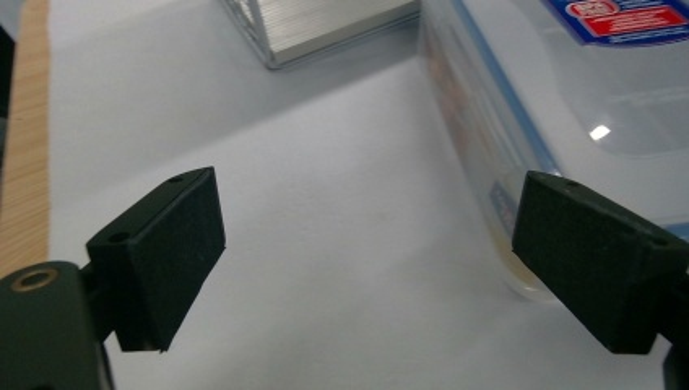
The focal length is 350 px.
<question>Looking at this photo, what's the depth of the surface at x=468, y=277? Round it. Spell it out.</question>
<answer>six inches</answer>
<question>Estimate how far the surface at x=73, y=221 lies from the surface at x=359, y=242 in the physical scene. Round it. Spell it out.</question>
<answer>six inches</answer>
<question>How far is the surface at x=73, y=221 from where the picture was taken? Round it. Spell it out.</question>
<answer>seven inches</answer>
<question>what is distance of the surface at x=355, y=108 to the camera
Round it. Spell it out.</question>
<answer>nine inches</answer>
